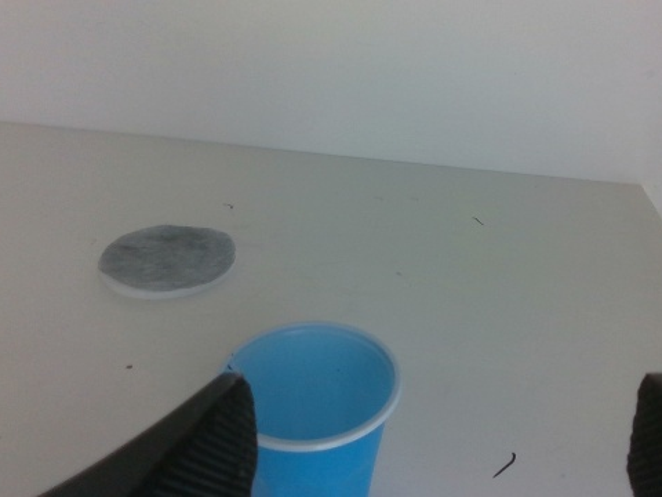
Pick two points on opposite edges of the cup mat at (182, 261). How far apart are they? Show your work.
Physical size: about 9.0 cm
Endpoints: (98, 261), (233, 261)
Size in pixels = 233 - 98 = 135 px
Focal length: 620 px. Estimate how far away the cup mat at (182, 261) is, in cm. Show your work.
Depth = focal length * physical size / size in pixels = 620 * 9.0 / 135 = 41.3 cm
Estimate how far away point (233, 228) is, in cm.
49.5
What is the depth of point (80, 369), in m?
0.345
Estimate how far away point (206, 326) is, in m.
0.384
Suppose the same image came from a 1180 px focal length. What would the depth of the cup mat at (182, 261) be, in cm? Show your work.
Depth = focal length * physical size / size in pixels = 1180 * 9.0 / 135 = 78.7 cm
